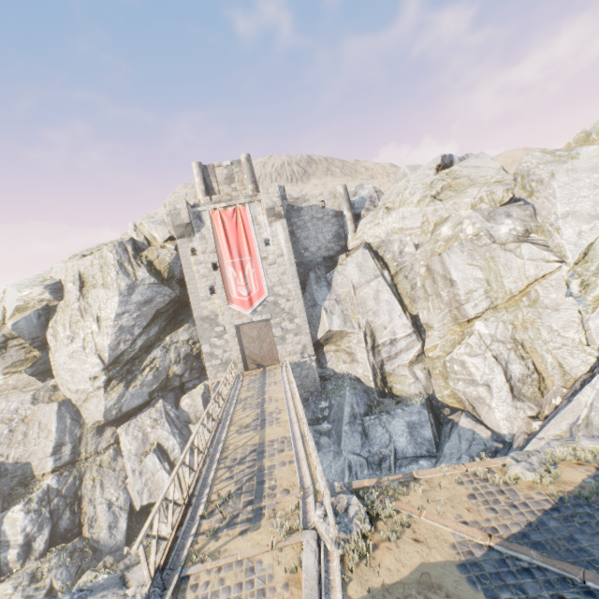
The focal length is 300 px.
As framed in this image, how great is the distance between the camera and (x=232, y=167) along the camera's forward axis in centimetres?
2973

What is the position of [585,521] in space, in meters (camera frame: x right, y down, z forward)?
(5.99, 4.65, 6.27)

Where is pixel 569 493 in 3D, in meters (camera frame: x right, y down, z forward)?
(6.33, 4.55, 7.02)

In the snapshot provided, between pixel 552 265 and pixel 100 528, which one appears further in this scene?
pixel 100 528

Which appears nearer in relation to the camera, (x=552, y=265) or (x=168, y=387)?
(x=552, y=265)

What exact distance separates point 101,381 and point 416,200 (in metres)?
28.9

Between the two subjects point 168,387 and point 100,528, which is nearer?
point 100,528

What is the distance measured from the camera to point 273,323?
25172mm

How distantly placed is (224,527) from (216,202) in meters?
22.1

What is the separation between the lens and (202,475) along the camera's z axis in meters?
10.8

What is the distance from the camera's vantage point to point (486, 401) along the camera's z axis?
57.9 feet

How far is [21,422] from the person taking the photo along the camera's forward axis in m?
23.8

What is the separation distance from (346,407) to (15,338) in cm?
2980

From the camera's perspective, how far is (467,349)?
62.0 feet

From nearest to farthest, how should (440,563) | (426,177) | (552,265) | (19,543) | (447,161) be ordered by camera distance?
(440,563)
(552,265)
(19,543)
(426,177)
(447,161)

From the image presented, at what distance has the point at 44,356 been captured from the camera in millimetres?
26500

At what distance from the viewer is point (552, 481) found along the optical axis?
291 inches

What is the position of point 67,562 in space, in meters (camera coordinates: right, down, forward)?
(-13.99, 15.86, 18.09)

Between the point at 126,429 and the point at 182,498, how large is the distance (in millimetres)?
17657

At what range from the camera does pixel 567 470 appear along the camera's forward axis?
771 cm

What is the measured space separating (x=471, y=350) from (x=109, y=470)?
2690 centimetres

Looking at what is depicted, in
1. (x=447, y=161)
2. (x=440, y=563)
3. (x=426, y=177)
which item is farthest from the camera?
(x=447, y=161)

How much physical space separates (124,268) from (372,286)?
20597mm
